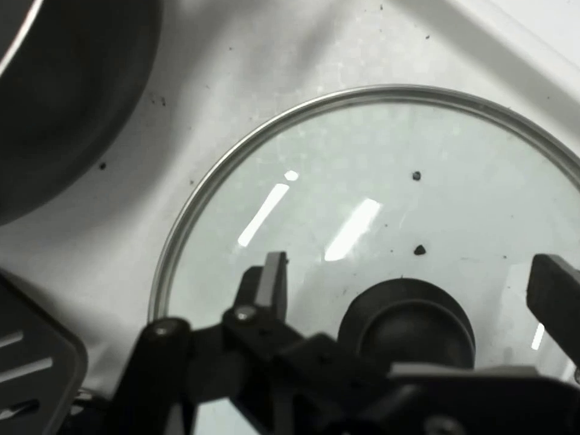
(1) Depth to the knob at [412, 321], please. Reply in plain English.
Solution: The depth of the knob at [412, 321] is 17 centimeters.
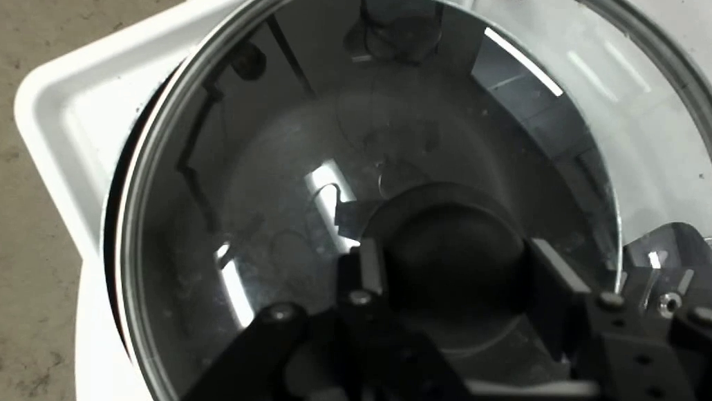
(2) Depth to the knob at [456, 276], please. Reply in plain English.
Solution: The depth of the knob at [456, 276] is 15 centimeters.
